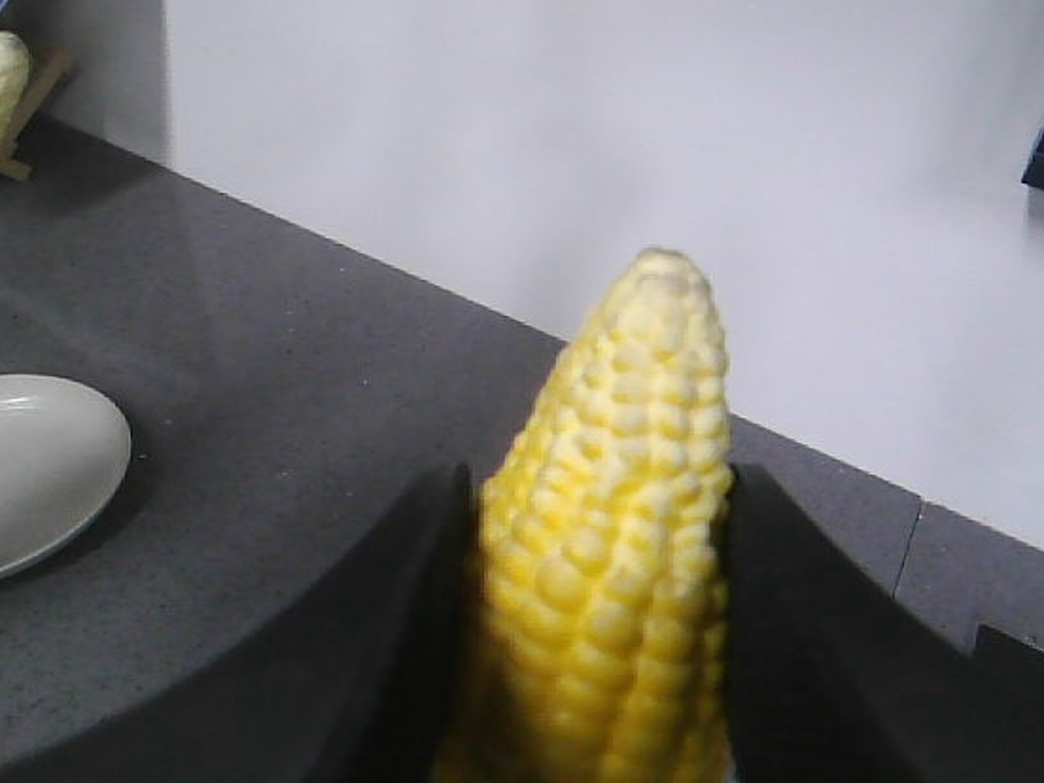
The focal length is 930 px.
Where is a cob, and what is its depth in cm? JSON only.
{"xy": [591, 679], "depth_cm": 9.7}
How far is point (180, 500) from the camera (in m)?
0.68
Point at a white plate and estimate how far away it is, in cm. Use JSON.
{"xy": [61, 437], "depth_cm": 70.3}
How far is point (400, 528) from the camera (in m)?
0.10
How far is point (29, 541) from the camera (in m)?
0.62
